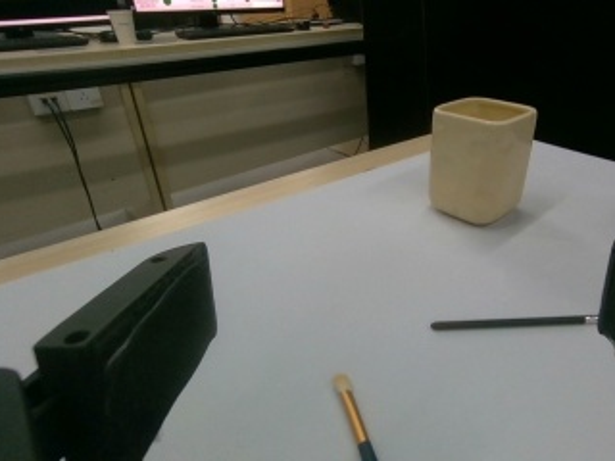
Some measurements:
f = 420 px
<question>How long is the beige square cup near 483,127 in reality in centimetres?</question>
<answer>Roughly 14 cm</answer>
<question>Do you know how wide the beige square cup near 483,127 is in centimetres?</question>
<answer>Roughly 10 cm</answer>
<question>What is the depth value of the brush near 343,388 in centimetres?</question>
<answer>Roughly 25 cm</answer>
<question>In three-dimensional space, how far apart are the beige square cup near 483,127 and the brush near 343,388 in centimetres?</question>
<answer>Roughly 26 cm</answer>
